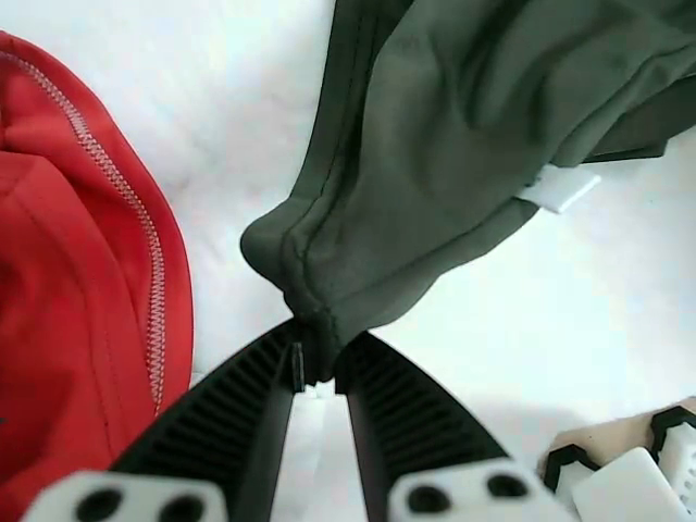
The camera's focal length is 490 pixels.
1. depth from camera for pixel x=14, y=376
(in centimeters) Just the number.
19.1
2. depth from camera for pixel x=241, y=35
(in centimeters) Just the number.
20.1
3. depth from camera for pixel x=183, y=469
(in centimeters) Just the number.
8.1
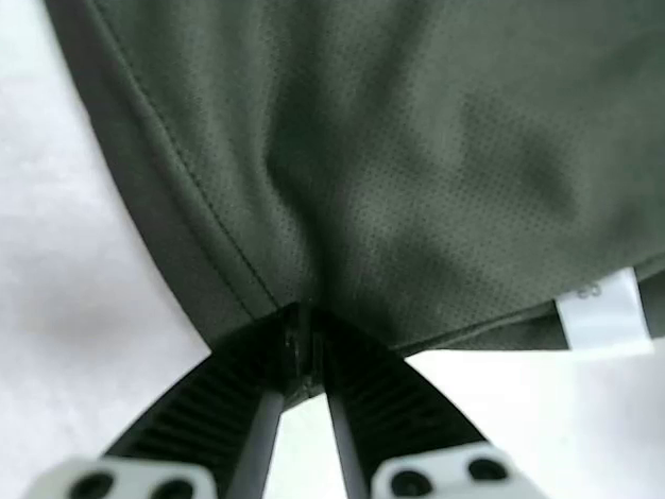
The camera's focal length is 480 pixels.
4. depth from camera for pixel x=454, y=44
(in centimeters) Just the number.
12.2
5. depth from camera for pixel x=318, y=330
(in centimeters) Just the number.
12.2
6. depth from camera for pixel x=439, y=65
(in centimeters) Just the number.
12.2
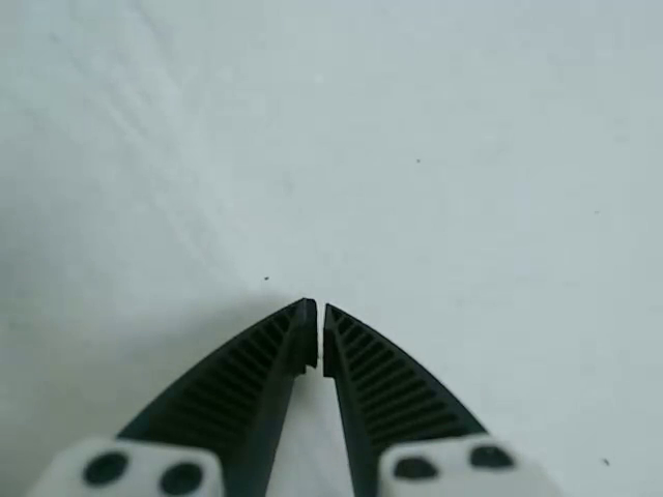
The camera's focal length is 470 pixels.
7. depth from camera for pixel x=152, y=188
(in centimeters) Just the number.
13.4
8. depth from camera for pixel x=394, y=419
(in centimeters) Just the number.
8.7
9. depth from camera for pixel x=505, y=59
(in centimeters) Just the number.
13.9
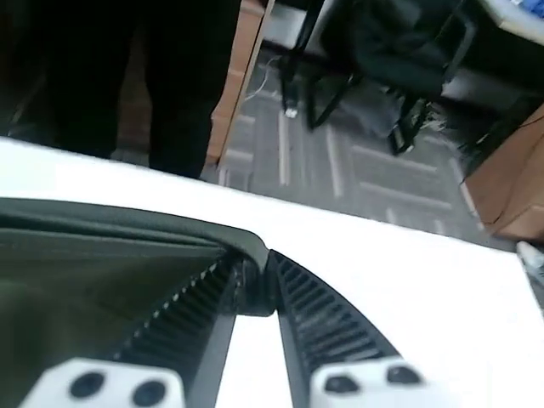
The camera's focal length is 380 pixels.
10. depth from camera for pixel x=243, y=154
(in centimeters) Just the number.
143.4
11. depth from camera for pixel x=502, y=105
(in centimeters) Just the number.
192.4
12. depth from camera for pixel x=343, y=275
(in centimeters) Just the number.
40.4
